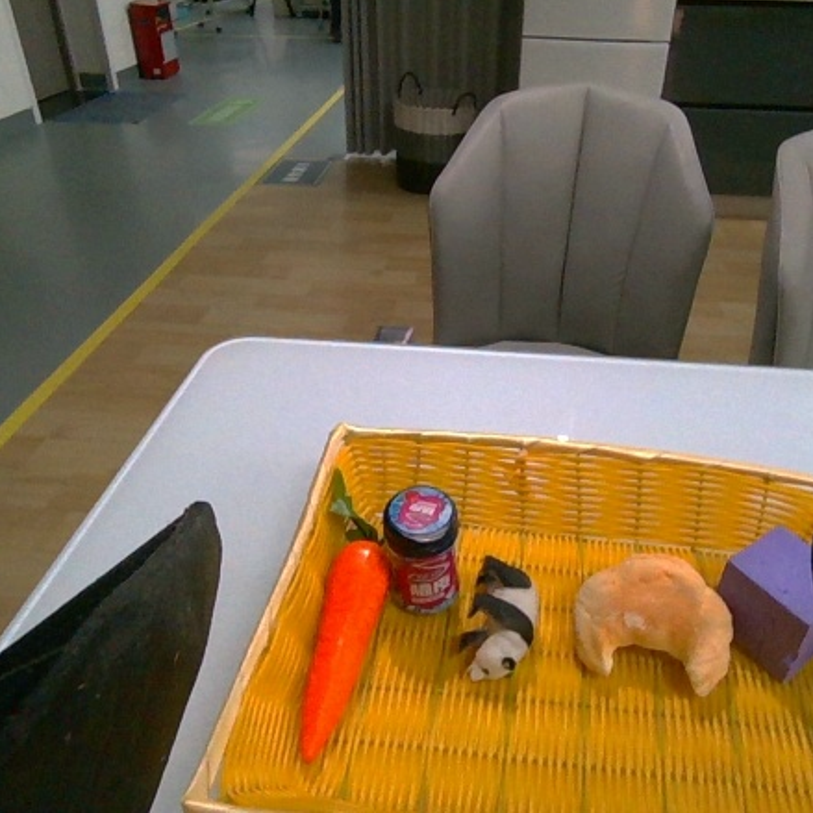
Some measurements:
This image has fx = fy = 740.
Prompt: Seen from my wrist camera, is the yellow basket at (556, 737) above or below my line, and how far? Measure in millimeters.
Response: 318 mm down

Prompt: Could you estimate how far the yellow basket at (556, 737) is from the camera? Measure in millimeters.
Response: 420 mm

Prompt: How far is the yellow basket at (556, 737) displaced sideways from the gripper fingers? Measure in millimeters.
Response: 57 mm to the right

